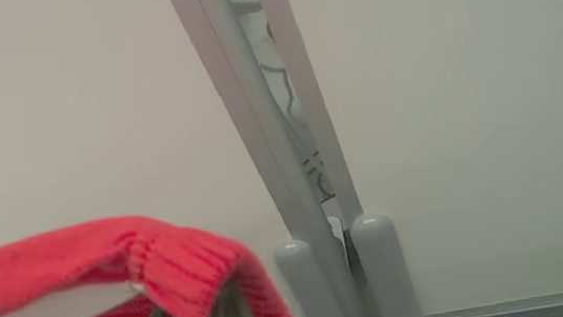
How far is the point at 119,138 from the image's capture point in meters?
0.367

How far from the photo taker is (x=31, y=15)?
31.9 centimetres

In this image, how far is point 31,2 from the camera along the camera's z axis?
0.316 m

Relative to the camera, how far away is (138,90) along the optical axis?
355 mm

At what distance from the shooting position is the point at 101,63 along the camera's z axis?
0.341 meters
